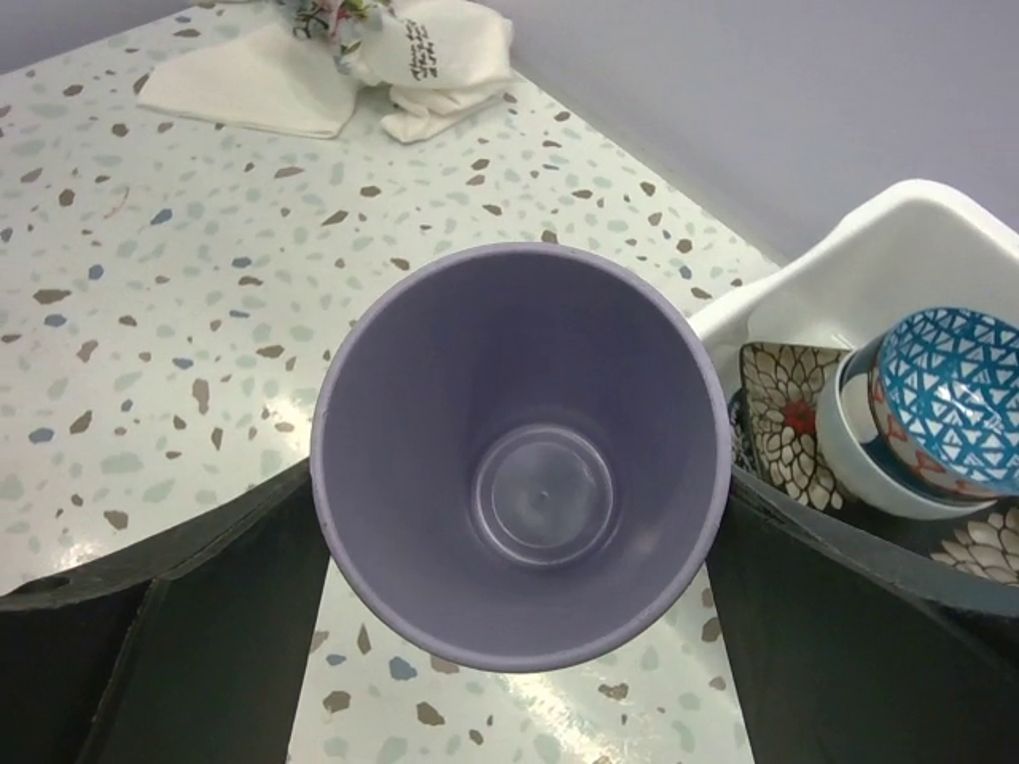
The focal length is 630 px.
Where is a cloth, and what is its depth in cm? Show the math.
Pixel: (274, 83)
Edge pixels: (172, 60), (356, 92)
Size in the image = √((356 − 172)² + (92 − 60)²) = 187 px
Real size ≈ 18.9 cm
Distance from the camera = focal length × real size / size in the image = 630 × 18.9 / 187 = 63.7 cm
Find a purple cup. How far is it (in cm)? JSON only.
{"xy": [521, 460], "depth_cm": 19.6}
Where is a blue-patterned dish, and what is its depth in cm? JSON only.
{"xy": [946, 370], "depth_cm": 39.3}
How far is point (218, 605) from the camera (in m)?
0.089
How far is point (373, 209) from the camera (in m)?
0.572
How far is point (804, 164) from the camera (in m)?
0.551
